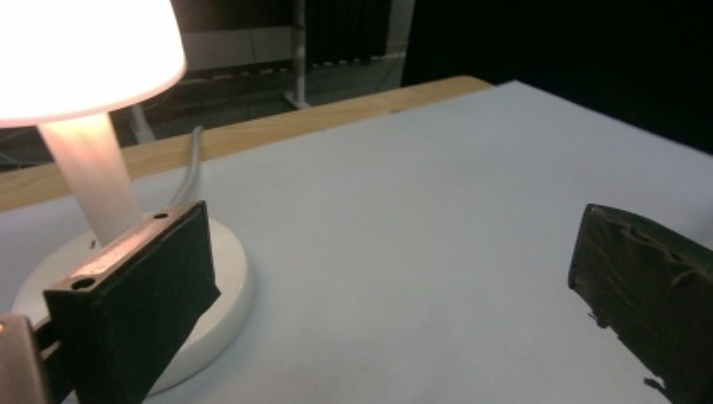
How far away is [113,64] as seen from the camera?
124 mm

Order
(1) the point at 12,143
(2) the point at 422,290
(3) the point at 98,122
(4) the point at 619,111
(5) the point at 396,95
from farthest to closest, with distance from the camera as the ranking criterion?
(1) the point at 12,143 > (4) the point at 619,111 > (5) the point at 396,95 > (2) the point at 422,290 > (3) the point at 98,122

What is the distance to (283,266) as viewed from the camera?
255 mm

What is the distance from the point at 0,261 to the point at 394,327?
0.848 feet

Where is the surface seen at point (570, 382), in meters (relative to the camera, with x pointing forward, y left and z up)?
(0.209, -0.124, -0.104)

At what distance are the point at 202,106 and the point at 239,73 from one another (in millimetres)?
361

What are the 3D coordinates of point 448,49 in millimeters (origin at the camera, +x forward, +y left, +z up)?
(1231, -309, 516)

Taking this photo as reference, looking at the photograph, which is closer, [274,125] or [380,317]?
[380,317]

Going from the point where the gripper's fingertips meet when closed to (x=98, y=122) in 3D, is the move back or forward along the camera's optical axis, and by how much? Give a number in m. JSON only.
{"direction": "forward", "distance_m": 0.029}

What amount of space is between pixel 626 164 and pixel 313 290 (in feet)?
1.333

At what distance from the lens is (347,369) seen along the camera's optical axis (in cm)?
20.3

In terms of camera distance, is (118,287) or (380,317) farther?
(380,317)

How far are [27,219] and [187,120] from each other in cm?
144.1

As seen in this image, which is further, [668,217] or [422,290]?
[668,217]

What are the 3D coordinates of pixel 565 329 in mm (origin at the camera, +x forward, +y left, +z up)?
(238, -137, -83)

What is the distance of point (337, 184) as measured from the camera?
0.339 metres

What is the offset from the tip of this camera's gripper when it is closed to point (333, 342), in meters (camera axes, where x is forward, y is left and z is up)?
(0.101, 0.023, -0.075)

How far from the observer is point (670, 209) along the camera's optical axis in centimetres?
36.0

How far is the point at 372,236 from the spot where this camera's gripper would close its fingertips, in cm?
17.6

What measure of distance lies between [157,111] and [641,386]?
71.46 inches

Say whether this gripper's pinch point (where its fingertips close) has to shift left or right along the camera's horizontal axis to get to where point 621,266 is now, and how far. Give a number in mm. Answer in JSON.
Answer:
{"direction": "right", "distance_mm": 45}

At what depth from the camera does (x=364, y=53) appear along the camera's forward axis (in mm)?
2292

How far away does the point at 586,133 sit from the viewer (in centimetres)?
48.1

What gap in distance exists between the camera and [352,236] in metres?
0.286

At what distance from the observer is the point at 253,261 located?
0.256 meters

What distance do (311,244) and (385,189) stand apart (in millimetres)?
100

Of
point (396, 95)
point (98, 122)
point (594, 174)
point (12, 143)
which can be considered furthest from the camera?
point (12, 143)
